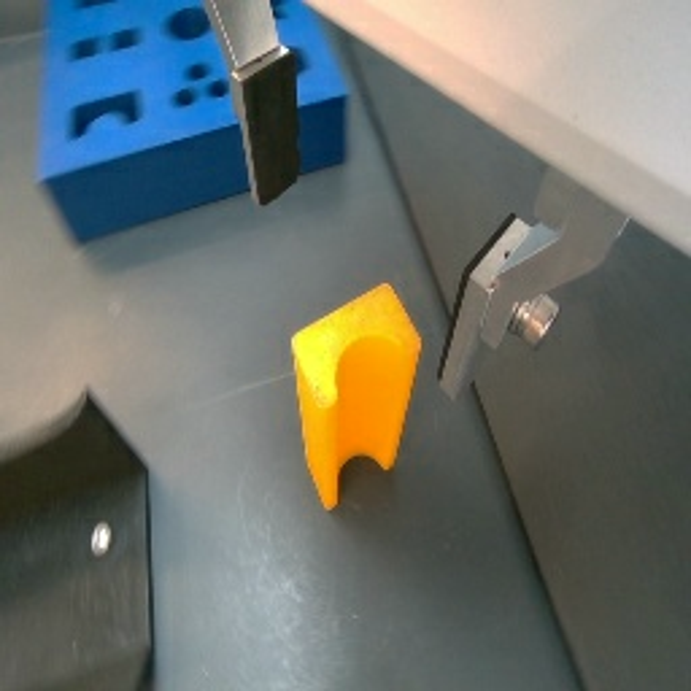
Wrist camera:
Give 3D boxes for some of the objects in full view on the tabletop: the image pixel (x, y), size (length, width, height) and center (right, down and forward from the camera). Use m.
1. orange plastic block: [354, 365]; [0.050, 0.030, 0.100]; [0.003, 0.027, 0.214] m

